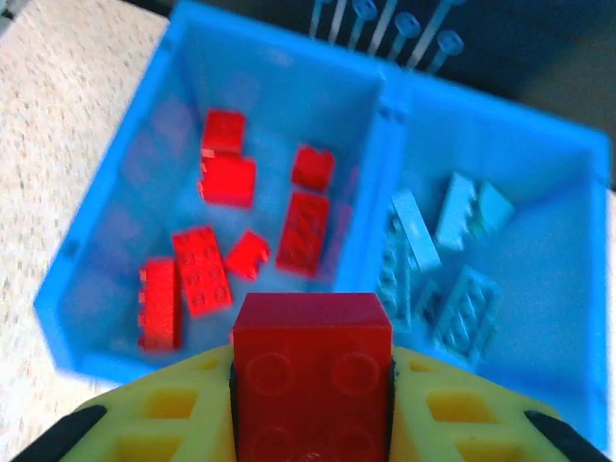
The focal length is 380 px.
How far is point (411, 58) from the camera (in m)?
0.323
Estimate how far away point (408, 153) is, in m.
0.311
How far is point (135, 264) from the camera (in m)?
0.263
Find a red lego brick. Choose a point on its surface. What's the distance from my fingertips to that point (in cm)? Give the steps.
Where the fingertips would meet: pixel (313, 368), depth ≈ 9.3 cm
Red lego brick: pixel (313, 351), depth ≈ 7.1 cm
Forward = object depth − fingertip depth = 7.1 − 9.3 = -2.2 cm
Right of the fingertips ≈ 0.0 cm
Down from the fingertips ≈ -1.1 cm
Total distance = √(forward² + right² + down²) = √((-2.2)² + 0.0² + (-1.1)²) = 2.5 cm
